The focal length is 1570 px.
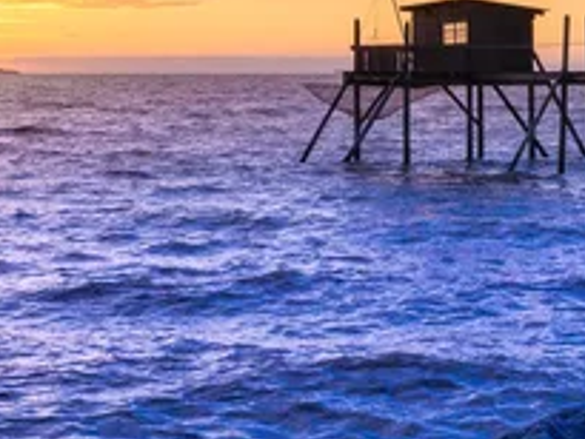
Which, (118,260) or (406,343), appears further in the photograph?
(118,260)

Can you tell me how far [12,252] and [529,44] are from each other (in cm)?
2375

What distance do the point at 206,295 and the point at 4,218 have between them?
56.1 feet

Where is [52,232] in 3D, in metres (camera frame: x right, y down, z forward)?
(-5.76, 0.30, 37.75)

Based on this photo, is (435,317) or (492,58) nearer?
(435,317)

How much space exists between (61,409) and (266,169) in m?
43.2

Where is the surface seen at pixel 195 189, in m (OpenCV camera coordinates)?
(-3.14, -0.98, 50.84)

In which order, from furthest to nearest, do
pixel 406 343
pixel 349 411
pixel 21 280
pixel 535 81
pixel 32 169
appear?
pixel 32 169, pixel 535 81, pixel 21 280, pixel 406 343, pixel 349 411

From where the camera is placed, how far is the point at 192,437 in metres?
15.3

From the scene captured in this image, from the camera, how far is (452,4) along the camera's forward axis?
51.5 metres

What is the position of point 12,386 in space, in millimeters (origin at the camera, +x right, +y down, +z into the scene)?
(-3204, 1908, 18102)

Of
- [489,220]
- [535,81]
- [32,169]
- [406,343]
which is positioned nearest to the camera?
[406,343]

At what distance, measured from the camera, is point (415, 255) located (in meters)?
31.6

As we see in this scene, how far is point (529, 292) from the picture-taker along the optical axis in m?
25.9

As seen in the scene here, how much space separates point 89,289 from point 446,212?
52.3 ft

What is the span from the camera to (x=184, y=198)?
4751 cm

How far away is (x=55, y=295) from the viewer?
1040 inches

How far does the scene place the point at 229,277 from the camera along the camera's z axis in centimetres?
2831

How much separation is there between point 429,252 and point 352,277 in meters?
4.14

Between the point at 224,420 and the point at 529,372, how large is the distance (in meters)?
4.28

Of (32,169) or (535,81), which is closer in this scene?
(535,81)

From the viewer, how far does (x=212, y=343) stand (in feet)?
68.9

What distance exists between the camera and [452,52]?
167 ft
